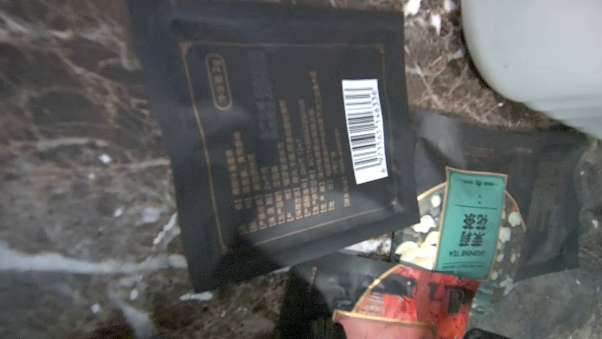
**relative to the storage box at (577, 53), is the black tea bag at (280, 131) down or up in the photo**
down

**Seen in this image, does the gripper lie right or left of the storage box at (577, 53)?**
left

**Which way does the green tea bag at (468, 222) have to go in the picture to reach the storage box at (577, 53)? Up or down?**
up

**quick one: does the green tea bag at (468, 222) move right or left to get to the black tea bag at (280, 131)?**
left

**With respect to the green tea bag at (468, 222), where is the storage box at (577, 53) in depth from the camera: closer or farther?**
closer

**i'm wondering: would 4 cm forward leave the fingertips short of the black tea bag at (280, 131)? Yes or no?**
No

